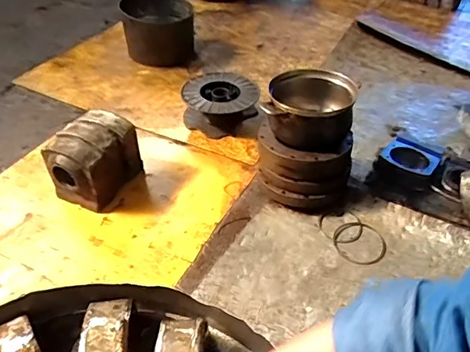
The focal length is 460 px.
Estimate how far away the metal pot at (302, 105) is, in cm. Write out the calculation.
Edge pixels: (259, 104), (354, 104)
Physical size ≈ 25.8 cm
Size in pixels = 354 − 259 = 95 px
Depth = focal length × physical size ÷ size in pixels = 460 × 25.8 ÷ 95 = 124.9 cm
